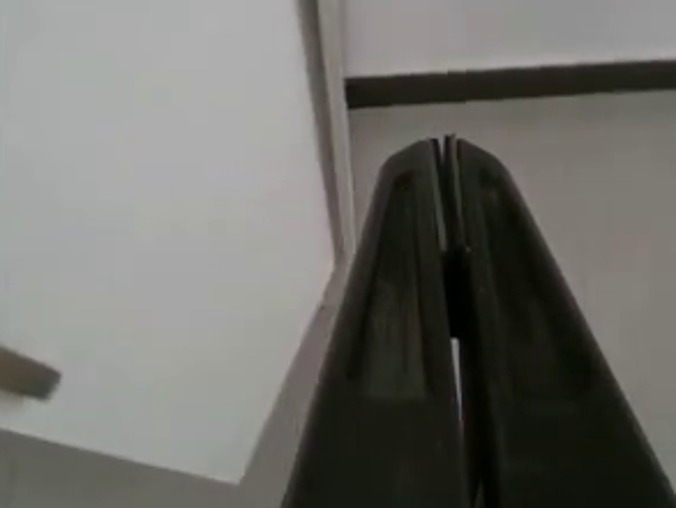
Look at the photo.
* **camera depth of the spot at <575, 61>:** 104 cm
* **the spot at <63, 499> ↔ the spot at <391, 72> distance:** 70 cm
* **est. distance the spot at <19, 479> to the spot at <575, 61>:** 91 cm
